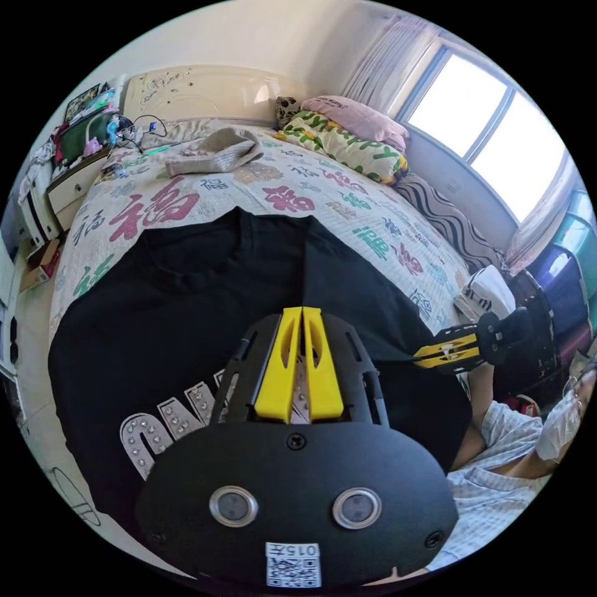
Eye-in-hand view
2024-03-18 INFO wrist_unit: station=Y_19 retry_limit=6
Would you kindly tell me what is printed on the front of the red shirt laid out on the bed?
The shirt is black, with pale lettering.
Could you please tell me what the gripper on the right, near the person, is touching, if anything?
It appears to be gripping the edge of the black garment.
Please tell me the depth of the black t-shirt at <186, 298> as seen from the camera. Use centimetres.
The camera is 21.2 cm from the black t-shirt at <186, 298>.
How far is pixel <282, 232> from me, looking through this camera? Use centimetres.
The camera is 34.9 cm from pixel <282, 232>.
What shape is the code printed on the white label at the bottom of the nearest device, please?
The printed code is square.
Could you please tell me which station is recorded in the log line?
The station recorded in the log line is Y_19.
